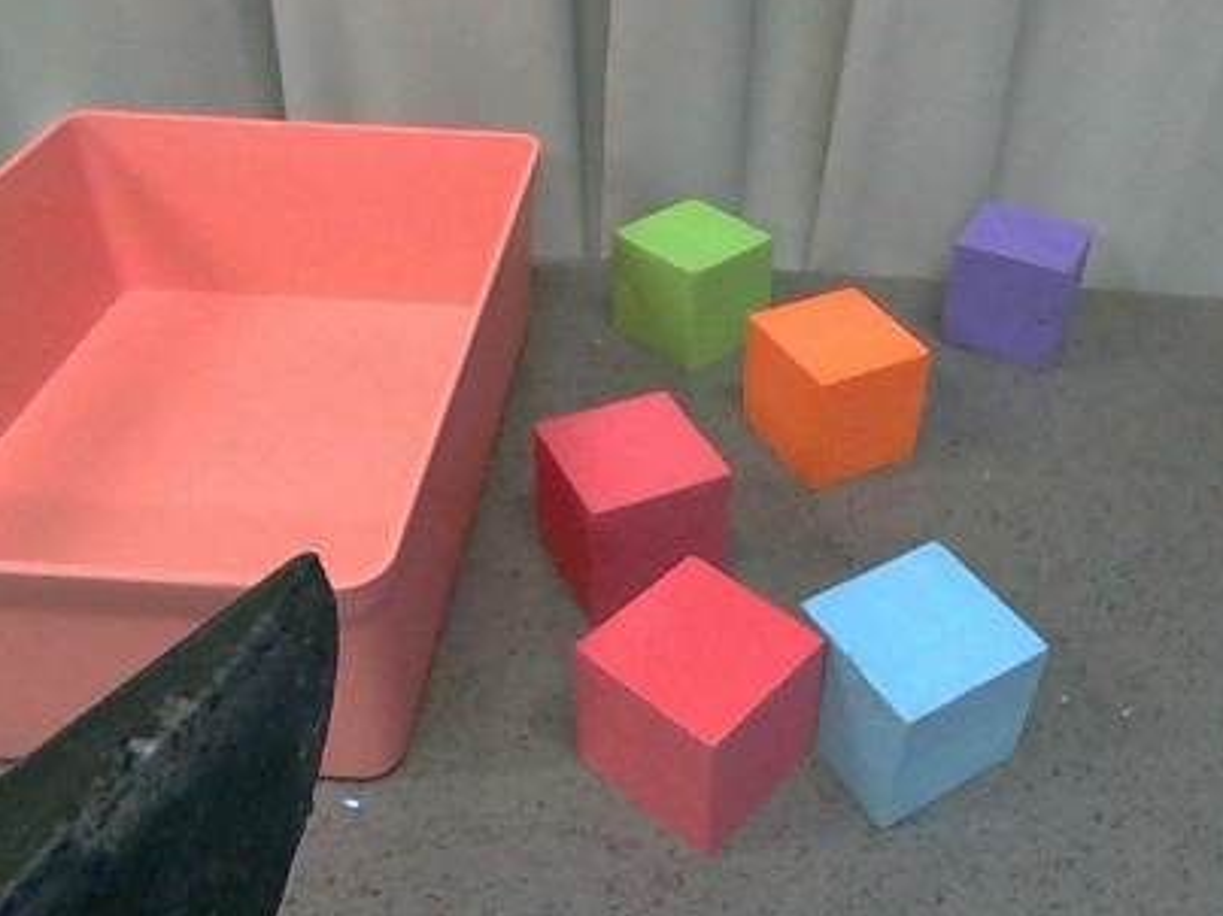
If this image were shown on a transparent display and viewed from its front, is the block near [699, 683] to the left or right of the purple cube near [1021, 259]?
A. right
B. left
B
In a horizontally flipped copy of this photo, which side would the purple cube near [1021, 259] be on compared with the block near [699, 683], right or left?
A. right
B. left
B
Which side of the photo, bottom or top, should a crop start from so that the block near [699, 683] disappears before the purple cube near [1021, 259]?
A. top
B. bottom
B
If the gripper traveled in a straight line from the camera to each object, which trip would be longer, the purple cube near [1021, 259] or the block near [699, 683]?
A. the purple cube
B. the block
A
